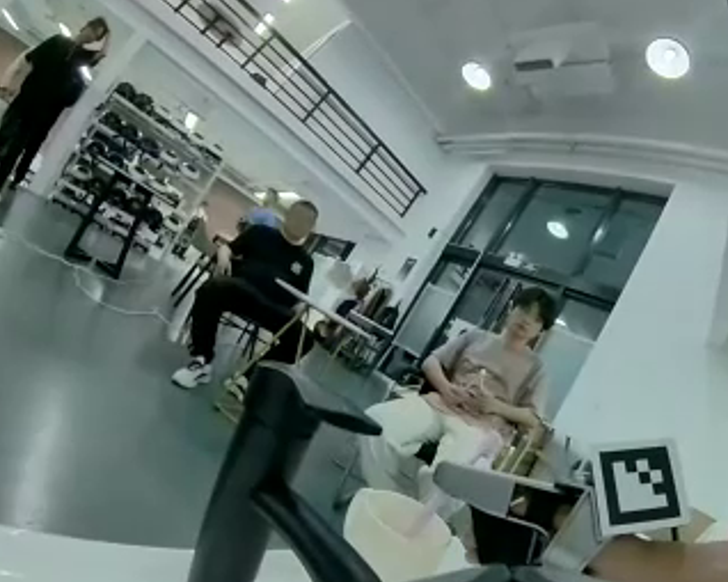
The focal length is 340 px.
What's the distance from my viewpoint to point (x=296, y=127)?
5.42 metres
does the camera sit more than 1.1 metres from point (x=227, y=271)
yes
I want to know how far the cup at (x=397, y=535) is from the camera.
0.23 metres
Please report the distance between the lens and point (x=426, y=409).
1.15 metres
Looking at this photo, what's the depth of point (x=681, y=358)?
2.40 metres
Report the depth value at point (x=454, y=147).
6.74 metres
